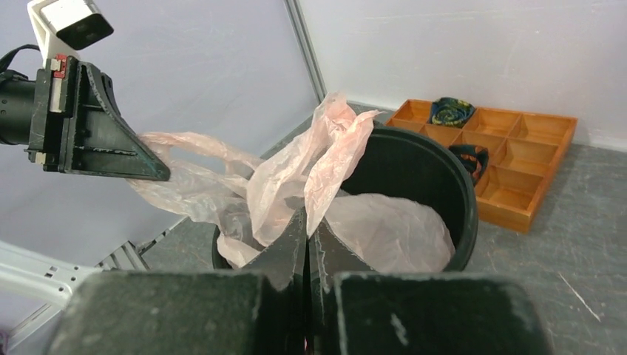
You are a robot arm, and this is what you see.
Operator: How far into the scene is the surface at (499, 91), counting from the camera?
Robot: 0.668 metres
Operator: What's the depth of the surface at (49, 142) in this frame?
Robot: 0.269 metres
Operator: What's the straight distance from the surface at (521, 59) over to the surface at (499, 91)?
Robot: 0.079 metres
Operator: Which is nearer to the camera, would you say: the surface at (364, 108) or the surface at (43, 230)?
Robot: The surface at (43, 230)
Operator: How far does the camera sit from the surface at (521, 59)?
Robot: 0.601 metres
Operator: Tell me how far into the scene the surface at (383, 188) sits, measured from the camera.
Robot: 0.390 metres
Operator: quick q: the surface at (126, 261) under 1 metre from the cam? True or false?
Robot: True
